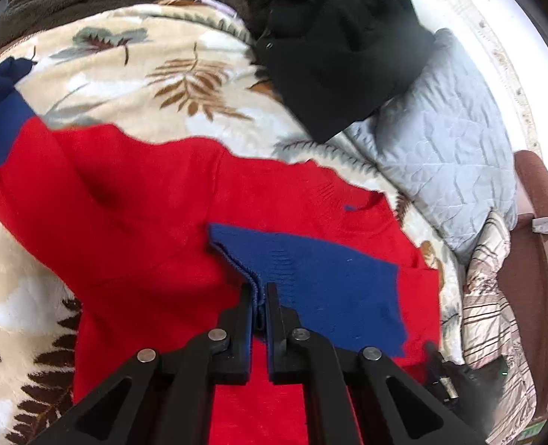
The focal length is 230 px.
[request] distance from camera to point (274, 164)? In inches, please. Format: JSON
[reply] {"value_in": 8.2}
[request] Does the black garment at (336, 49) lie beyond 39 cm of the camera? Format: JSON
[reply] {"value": false}
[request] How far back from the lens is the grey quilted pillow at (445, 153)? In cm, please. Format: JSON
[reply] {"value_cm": 31.8}
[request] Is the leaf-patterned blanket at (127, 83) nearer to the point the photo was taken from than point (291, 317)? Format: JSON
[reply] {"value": false}
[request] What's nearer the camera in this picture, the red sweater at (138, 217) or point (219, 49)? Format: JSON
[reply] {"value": "red sweater at (138, 217)"}
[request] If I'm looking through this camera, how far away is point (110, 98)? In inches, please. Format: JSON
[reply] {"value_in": 6.0}
